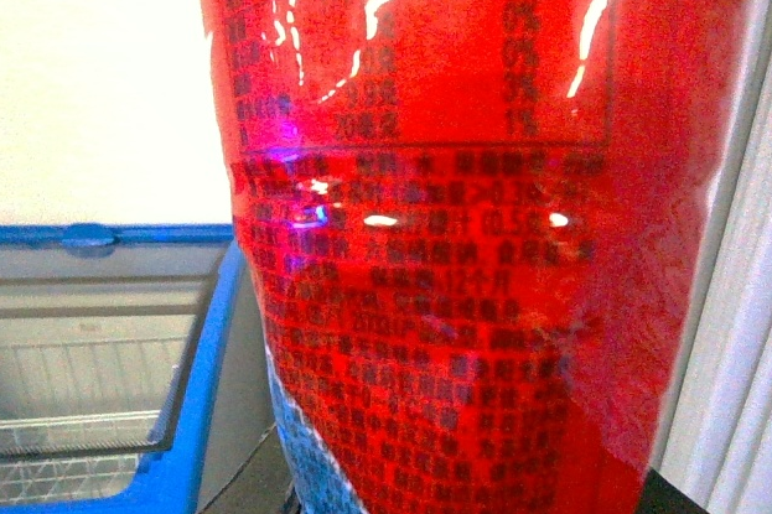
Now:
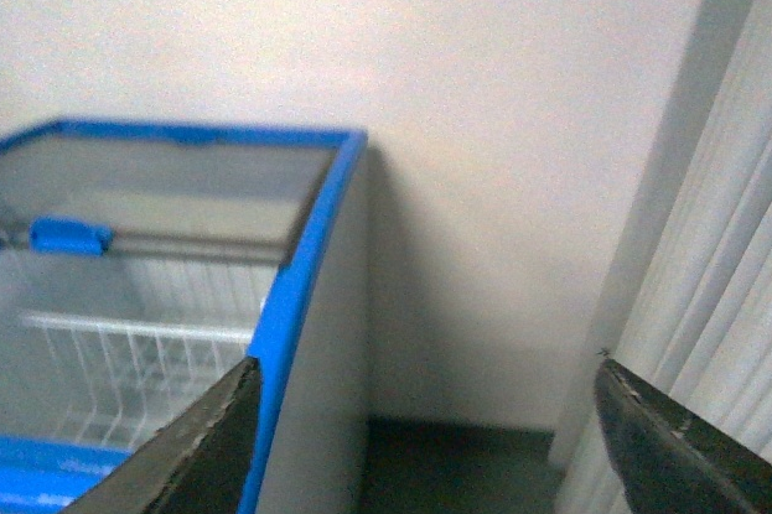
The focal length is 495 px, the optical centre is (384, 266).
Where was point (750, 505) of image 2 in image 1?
on the gripper
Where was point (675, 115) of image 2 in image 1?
hidden
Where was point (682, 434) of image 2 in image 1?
on the gripper
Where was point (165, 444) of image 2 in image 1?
on the gripper
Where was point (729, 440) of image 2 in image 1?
on the gripper
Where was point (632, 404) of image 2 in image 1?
on the gripper
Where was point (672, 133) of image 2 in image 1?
hidden
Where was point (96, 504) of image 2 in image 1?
on the gripper
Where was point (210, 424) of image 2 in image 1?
on the gripper
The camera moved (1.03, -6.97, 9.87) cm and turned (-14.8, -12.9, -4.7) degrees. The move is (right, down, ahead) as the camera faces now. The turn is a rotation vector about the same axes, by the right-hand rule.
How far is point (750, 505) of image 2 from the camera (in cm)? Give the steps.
Same point in image 1: it moves with the camera, so can't triangulate
Depth ≈ 6.4 cm
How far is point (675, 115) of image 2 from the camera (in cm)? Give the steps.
Same point in image 1: hidden, so can't triangulate
Depth ≈ 66.1 cm
